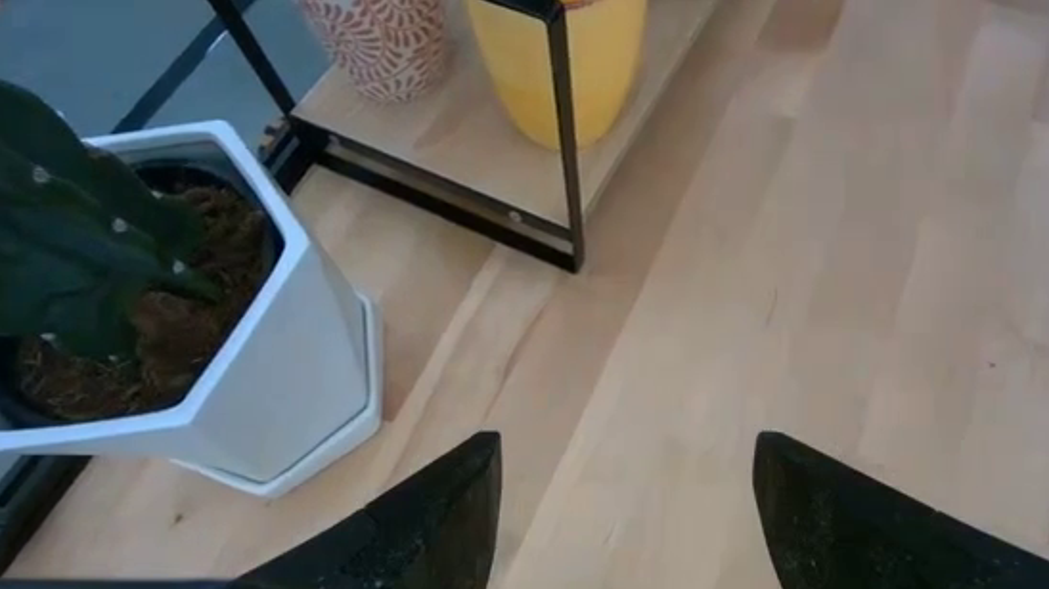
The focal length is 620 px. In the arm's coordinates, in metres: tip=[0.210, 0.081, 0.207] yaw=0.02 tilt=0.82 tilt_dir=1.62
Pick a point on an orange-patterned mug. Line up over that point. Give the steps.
Orange-patterned mug: pixel (381, 35)
Going straight down, the gripper lands at: (607, 587)
Offset right in the picture ≈ -0.116 m
Offset up in the picture ≈ 0.268 m
Picture right, in the arm's axes = (cos(yaw), sin(yaw)) = (cos(0.02), sin(0.02)) = (1.000, 0.020)
Picture up, in the arm's axes = (-sin(yaw), cos(yaw)) = (-0.020, 1.000)
Move = offset right · picture right + offset up · picture up = -0.116 · (1.000, 0.020) + 0.268 · (-0.020, 1.000) = (-0.121, 0.266) m
Target = tip + move = (0.210, 0.081) + (-0.121, 0.266) = (0.089, 0.347) m
Distance to move = √((-0.121)² + 0.266²) = 0.292 m
Lined up before the move (within 0.02 m)? 0.292 ≥ 0.02, so no
